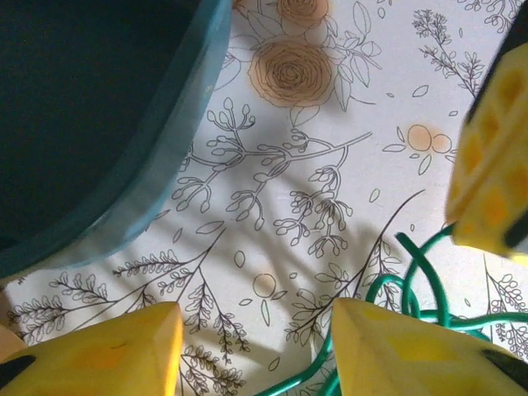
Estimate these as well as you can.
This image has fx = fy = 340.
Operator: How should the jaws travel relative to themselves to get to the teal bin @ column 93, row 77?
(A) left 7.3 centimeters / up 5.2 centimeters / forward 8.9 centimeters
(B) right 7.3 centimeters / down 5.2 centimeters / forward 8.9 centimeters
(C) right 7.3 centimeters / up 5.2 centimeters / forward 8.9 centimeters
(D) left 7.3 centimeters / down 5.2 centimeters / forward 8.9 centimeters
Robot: (A)
